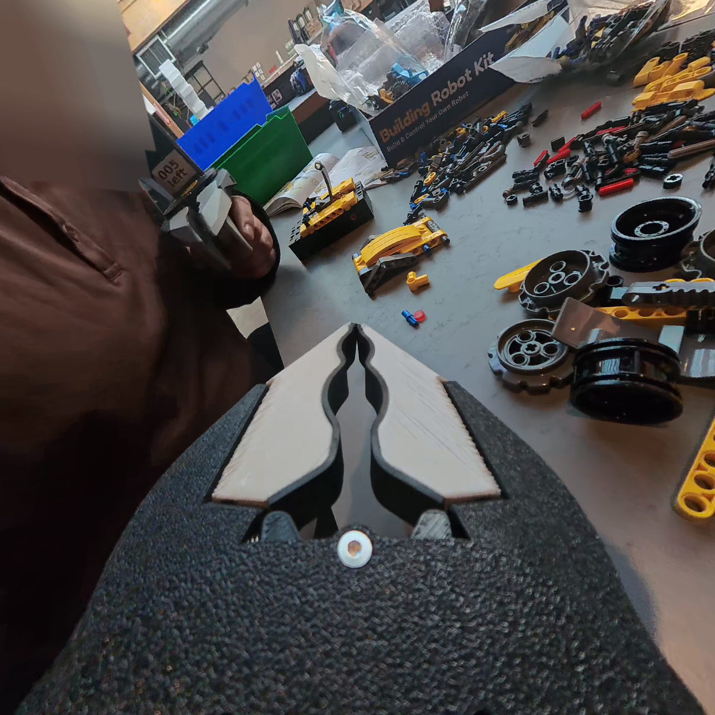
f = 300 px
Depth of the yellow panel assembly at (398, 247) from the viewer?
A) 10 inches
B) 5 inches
A
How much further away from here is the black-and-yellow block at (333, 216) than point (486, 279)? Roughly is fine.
5 inches
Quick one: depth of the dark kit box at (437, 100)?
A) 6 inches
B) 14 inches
B
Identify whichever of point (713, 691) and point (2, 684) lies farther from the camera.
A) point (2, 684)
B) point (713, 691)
A
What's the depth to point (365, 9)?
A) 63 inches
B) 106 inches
B
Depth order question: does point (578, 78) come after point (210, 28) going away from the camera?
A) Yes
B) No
B
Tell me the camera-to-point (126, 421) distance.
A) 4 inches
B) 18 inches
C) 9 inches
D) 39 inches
C
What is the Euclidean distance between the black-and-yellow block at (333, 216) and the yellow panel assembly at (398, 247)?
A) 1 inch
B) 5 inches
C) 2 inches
B
